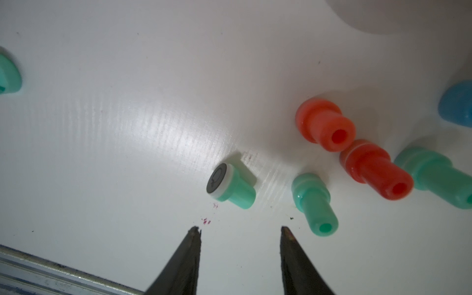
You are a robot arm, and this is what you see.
In this image, should the gripper shift left or right to narrow the gap between itself and the small green plastic stamp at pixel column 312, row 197? Answer: right
Is the direct distance between the round red plastic cap at pixel column 323, row 126 and the gripper's fingertips at most 1 in? Answer yes or no. Answer: no
If the robot picked up the small green plastic stamp and carried it over to the round red plastic cap at pixel column 323, row 126, would it move up or down in the image? Answer: up
